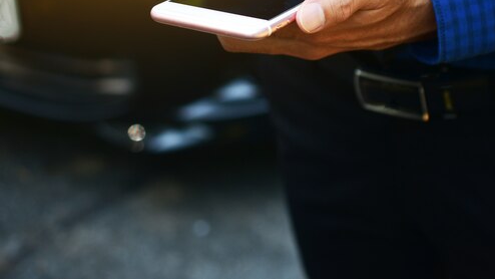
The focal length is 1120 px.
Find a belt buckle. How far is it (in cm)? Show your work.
Location: (391, 95)
Endpoints: (354, 80), (428, 109)
Apparent span = √((428 - 354)² + (109 - 80)²) = 79 px
True span ≈ 6.2 cm
Distance from the camera = focal length · true span / apparent span = 1120 · 6.2 / 79 = 87.9 cm
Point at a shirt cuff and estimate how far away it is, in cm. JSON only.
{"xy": [467, 5], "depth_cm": 77.3}
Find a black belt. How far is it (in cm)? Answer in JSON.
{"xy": [478, 88], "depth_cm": 84.5}
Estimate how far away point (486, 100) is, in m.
0.845
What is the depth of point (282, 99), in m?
0.971
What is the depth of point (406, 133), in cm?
87.7
